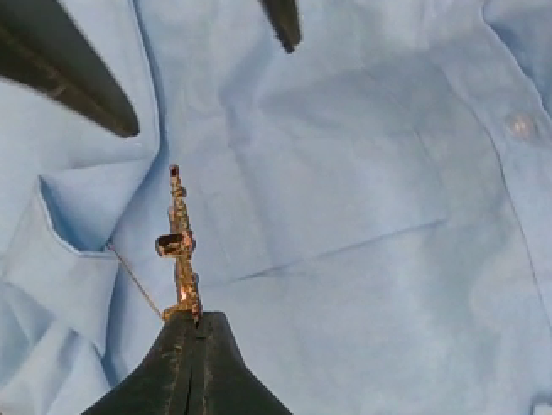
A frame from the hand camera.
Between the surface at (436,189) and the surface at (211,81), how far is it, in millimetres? 125 mm
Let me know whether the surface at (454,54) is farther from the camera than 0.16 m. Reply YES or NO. YES
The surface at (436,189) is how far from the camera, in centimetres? 32.0 cm
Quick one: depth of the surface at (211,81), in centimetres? 34.3 cm
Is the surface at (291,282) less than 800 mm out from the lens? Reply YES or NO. YES
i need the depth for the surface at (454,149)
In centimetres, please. 31.2 cm
